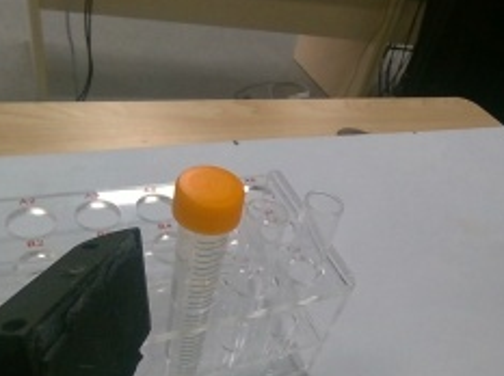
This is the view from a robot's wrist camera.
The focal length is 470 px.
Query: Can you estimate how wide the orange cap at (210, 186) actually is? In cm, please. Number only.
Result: 2.0
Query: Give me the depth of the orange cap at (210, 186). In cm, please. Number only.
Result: 13.8
